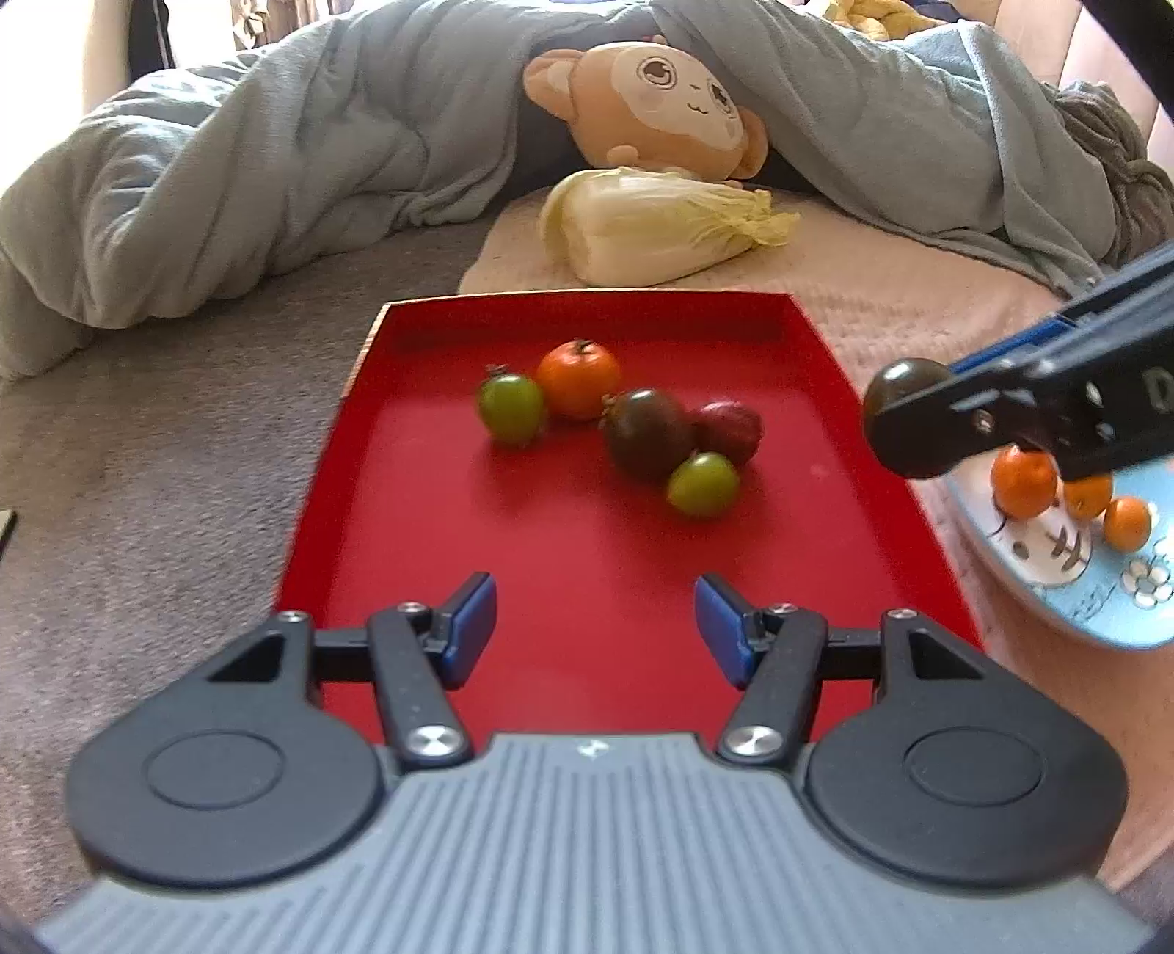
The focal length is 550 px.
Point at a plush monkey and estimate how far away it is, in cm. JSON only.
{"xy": [654, 103], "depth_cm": 38.1}
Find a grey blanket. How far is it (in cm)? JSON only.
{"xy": [255, 176], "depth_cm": 33.4}
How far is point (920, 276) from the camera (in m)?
0.39
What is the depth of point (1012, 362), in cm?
8.2
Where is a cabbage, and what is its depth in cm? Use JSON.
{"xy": [654, 227], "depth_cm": 33.4}
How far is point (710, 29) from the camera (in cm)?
40.9
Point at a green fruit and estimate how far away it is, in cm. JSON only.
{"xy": [508, 408], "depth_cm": 24.1}
